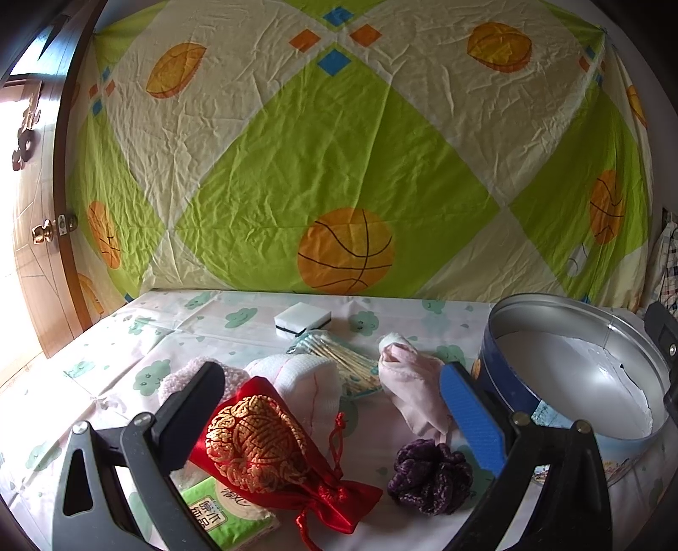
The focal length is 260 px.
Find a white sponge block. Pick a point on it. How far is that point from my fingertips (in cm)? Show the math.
Where the fingertips would meet: pixel (330, 357), depth ≈ 13.1 cm
White sponge block: pixel (302, 318), depth ≈ 32.5 cm
Ahead = object depth − fingertip depth = 32.5 − 13.1 = 19.4 cm
Right of the fingertips ≈ -3.6 cm
Down from the fingertips ≈ 0.1 cm
Distance = √(ahead² + right² + down²) = √(19.4² + (-3.6)² + 0.1²) = 19.7 cm
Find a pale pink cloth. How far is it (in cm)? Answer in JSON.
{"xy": [413, 390], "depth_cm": 17.8}
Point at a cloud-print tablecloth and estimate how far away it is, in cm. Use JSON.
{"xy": [127, 382], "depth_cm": 22.1}
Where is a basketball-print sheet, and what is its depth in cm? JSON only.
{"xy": [339, 169], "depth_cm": 32.8}
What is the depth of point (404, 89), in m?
0.268
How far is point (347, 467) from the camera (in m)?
0.157
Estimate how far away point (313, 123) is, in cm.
30.5
